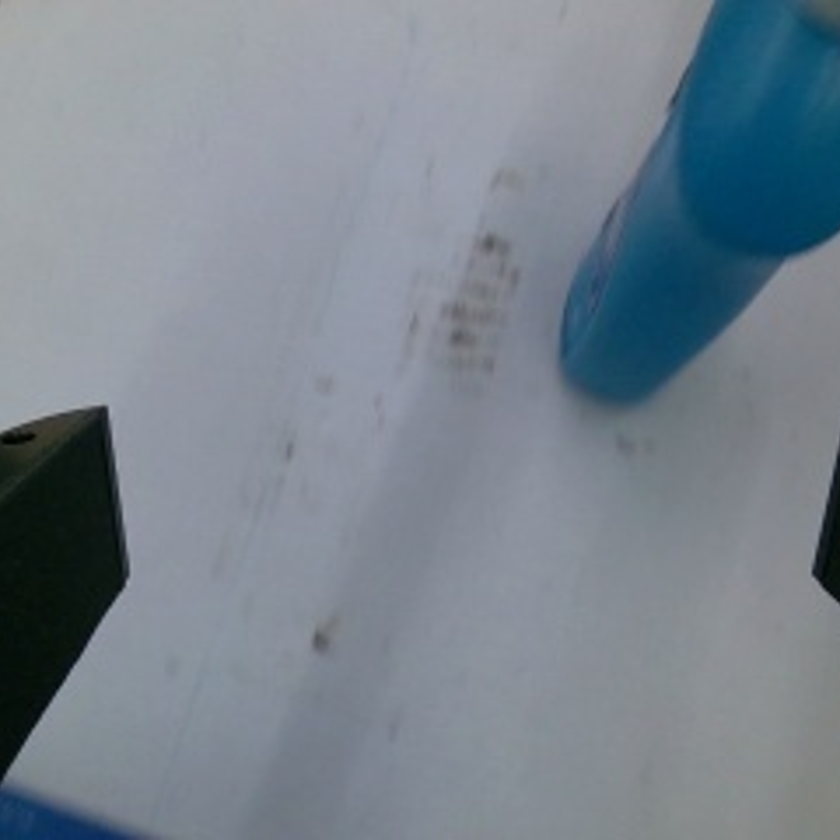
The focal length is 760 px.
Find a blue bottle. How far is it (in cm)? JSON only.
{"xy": [813, 78], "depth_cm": 15.1}
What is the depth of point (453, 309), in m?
0.32
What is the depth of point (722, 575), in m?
0.29
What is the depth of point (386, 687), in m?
0.28
